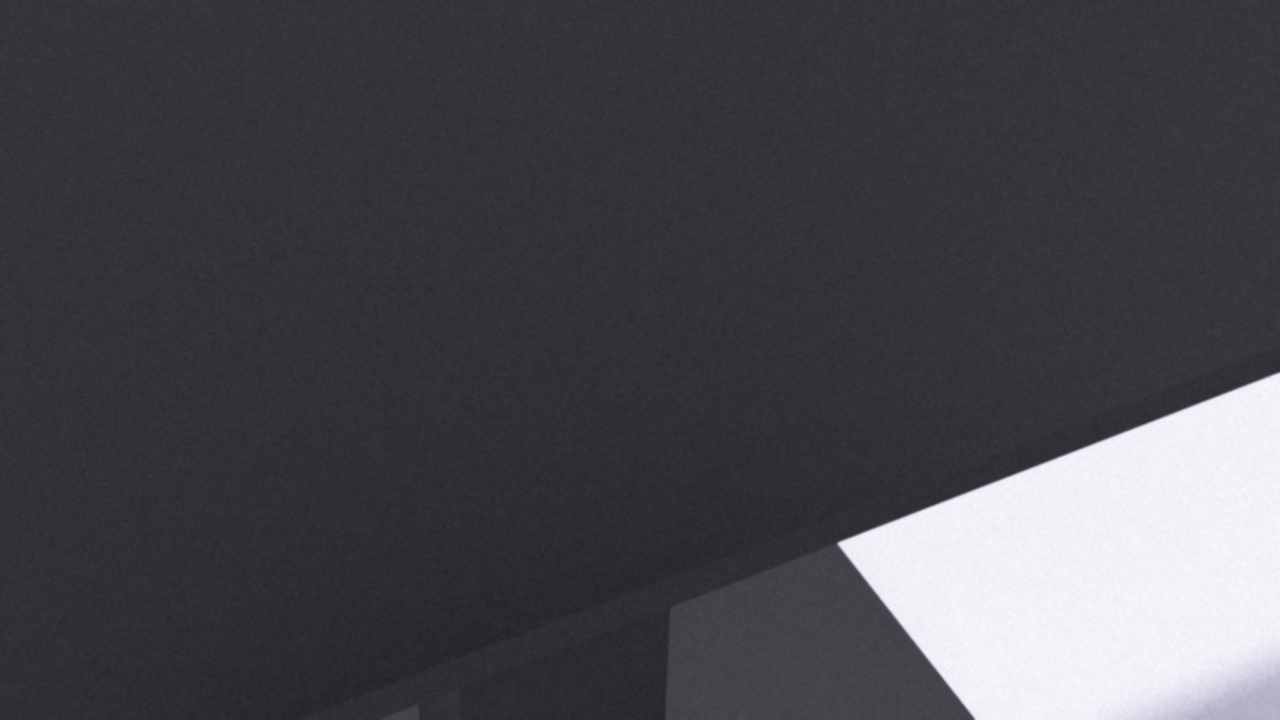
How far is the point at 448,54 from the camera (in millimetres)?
477

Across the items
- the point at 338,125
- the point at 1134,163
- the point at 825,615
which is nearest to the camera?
the point at 338,125

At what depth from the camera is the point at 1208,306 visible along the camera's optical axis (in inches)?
25.28

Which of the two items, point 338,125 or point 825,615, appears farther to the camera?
point 825,615

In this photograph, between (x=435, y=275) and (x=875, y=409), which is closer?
(x=435, y=275)

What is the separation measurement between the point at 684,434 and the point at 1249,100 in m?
0.149

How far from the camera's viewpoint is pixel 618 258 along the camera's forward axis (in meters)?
0.532

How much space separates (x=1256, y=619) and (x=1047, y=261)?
0.588 ft

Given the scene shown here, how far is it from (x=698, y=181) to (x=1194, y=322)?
6.67 inches

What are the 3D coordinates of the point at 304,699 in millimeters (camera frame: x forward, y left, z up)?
(571, 72, -73)

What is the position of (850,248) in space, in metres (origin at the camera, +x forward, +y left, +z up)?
(0.564, -0.044, 0.024)

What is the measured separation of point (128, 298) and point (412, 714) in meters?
0.238

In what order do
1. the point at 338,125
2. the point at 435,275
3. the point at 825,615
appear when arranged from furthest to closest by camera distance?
the point at 825,615 > the point at 435,275 > the point at 338,125

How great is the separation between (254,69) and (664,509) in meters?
0.171

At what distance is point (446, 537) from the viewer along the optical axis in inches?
22.05

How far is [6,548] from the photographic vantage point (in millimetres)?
501

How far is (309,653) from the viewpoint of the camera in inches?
22.14

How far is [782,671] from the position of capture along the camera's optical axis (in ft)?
2.303

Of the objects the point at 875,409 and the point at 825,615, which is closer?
the point at 875,409

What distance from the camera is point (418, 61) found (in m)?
0.475

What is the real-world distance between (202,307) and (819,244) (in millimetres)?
138

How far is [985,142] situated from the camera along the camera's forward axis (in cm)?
56.4

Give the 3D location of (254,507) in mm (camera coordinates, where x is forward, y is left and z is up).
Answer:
(526, 76, -29)
